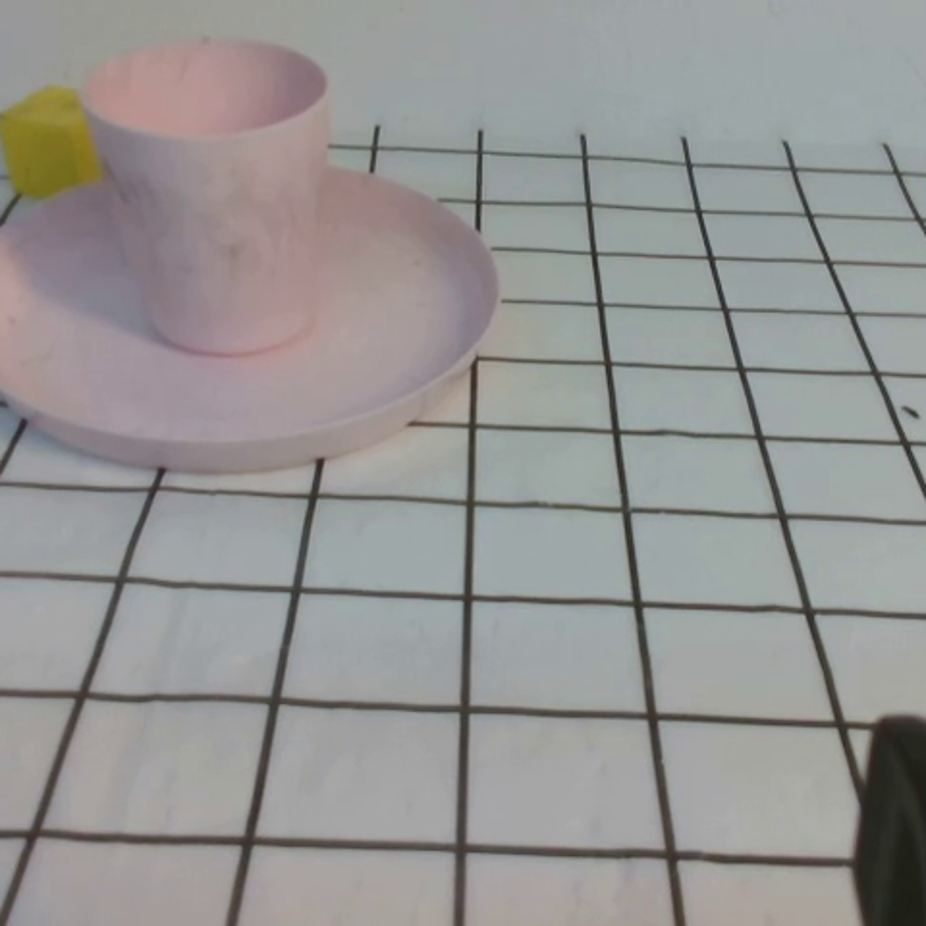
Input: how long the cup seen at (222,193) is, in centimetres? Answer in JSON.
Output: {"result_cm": 10.8}
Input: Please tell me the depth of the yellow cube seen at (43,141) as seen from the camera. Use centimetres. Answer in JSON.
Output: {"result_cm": 49.6}
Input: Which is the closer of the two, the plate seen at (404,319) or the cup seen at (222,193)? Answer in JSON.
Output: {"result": "cup"}
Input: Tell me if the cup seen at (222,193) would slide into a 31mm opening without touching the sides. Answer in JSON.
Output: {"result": false}
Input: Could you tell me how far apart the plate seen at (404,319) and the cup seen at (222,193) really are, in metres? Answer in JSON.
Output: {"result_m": 0.102}
